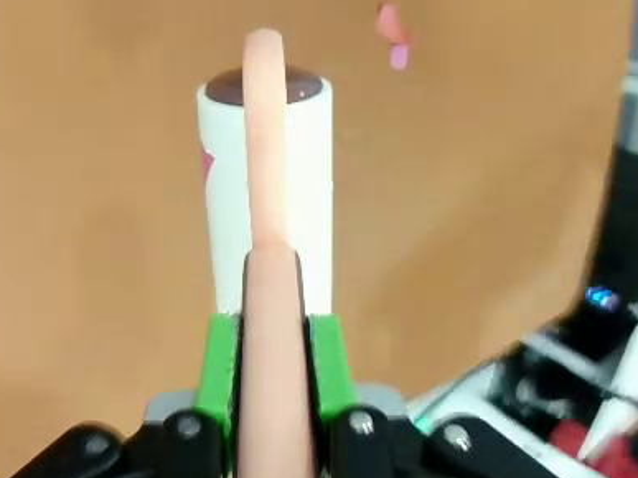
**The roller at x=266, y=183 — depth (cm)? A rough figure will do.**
Approximately 15 centimetres.

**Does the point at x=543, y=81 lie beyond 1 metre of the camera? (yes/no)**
No

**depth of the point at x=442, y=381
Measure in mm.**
Close to 792 millimetres.

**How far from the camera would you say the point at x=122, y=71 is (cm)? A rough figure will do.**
Roughly 35 centimetres from the viewpoint.

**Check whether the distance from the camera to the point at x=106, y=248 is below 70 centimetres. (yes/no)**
Yes

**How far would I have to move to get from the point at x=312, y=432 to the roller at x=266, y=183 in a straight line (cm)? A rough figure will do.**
About 7 centimetres, straight-line.

